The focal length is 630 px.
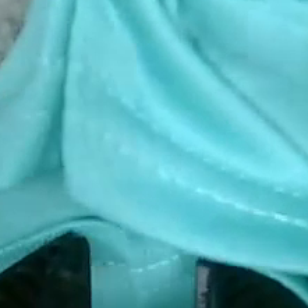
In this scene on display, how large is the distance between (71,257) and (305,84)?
53 mm

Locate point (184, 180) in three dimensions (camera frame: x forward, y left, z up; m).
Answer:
(0.112, -0.005, -0.005)

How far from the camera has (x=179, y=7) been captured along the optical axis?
10.0 cm

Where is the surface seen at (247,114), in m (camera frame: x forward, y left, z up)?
(0.106, -0.015, 0.006)

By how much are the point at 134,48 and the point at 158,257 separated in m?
0.042

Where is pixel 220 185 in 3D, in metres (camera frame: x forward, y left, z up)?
(0.113, -0.012, -0.006)

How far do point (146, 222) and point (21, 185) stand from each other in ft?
0.080

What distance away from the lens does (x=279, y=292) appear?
11.3 centimetres

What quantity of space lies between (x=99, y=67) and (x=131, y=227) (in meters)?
0.031

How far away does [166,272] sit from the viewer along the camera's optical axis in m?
0.124

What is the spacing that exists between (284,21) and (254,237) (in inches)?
1.53

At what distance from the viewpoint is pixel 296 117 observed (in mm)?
107

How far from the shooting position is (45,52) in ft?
0.338

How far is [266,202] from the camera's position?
114mm

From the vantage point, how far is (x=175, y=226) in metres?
0.114

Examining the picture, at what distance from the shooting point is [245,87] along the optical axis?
105 mm

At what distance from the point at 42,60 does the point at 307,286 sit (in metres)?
0.065

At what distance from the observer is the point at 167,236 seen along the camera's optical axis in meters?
0.115

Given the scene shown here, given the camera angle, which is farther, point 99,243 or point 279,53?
point 99,243
